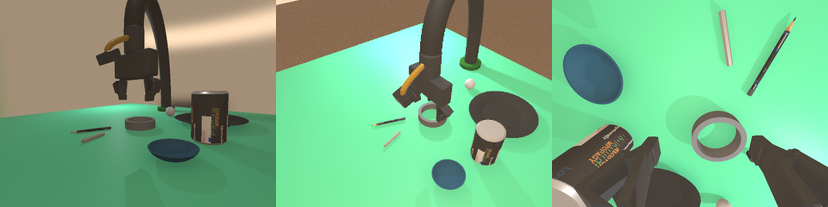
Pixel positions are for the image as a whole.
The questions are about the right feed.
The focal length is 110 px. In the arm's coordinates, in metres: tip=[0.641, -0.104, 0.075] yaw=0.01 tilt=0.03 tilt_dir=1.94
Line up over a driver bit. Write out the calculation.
Driver bit: pixel (725, 37)
Going straight down, the gripper lands at: (699, 110)
Gap right in the image ≈ 0.034 m
Gap up in the image ≈ 0.111 m
Image right, in the arm's axes = (cos(yaw), sin(yaw)) = (cos(0.01), sin(0.01)) = (1.000, 0.010)
Image up, in the arm's axes = (-sin(yaw), cos(yaw)) = (-0.010, 1.000)
Move = gap right × image right + gap up × image up = 0.034 × (1.000, 0.010) + 0.111 × (-0.010, 1.000) = (0.033, 0.111) m
Goal = tip + move = (0.641, -0.104) + (0.033, 0.111) = (0.674, 0.007) m
Length of the move = √(0.033² + 0.111²) = 0.116 m
Lined up before the move (within 0.02 m)? 0.116 ≥ 0.02, so no
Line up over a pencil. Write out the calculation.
Pencil: pixel (771, 58)
Going straight down, the gripper lands at: (699, 110)
Gap right in the image ≈ 0.101 m
Gap up in the image ≈ 0.082 m
Image right, in the arm's axes = (cos(yaw), sin(yaw)) = (cos(0.01), sin(0.01)) = (1.000, 0.010)
Image up, in the arm's axes = (-sin(yaw), cos(yaw)) = (-0.010, 1.000)
Move = gap right × image right + gap up × image up = 0.101 × (1.000, 0.010) + 0.082 × (-0.010, 1.000) = (0.100, 0.083) m
Goal = tip + move = (0.641, -0.104) + (0.100, 0.083) = (0.741, -0.021) m
Length of the move = √(0.100² + 0.083²) = 0.130 m
Lined up before the move (within 0.02 m)? 0.130 ≥ 0.02, so no
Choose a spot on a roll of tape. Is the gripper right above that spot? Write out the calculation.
Roll of tape: pixel (724, 150)
Going straight down, the gripper lands at: (699, 110)
Gap right in the image ≈ 0.048 m
Gap up in the image ≈ -0.083 m
Image right, in the arm's axes = (cos(yaw), sin(yaw)) = (cos(0.01), sin(0.01)) = (1.000, 0.010)
Image up, in the arm's axes = (-sin(yaw), cos(yaw)) = (-0.010, 1.000)
Move = gap right × image right + gap up × image up = 0.048 × (1.000, 0.010) + (-0.083) × (-0.010, 1.000) = (0.049, -0.083) m
Goal = tip + move = (0.641, -0.104) + (0.049, -0.083) = (0.690, -0.187) m
Length of the move = √(0.049² + (-0.083)²) = 0.096 m
Lined up (within 0.02 m)? 0.096 ≥ 0.02, so no
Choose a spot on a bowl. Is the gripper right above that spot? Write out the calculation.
Bowl: pixel (593, 74)
Going straight down, the gripper lands at: (699, 110)
Gap right in the image ≈ -0.170 m
Gap up in the image ≈ 0.068 m
Image right, in the arm's axes = (cos(yaw), sin(yaw)) = (cos(0.01), sin(0.01)) = (1.000, 0.010)
Image up, in the arm's axes = (-sin(yaw), cos(yaw)) = (-0.010, 1.000)
Move = gap right × image right + gap up × image up = -0.170 × (1.000, 0.010) + 0.068 × (-0.010, 1.000) = (-0.171, 0.066) m
Goal = tip + move = (0.641, -0.104) + (-0.171, 0.066) = (0.470, -0.038) m
Length of the move = √((-0.171)² + 0.066²) = 0.183 m
Lined up (within 0.02 m)? 0.183 ≥ 0.02, so no
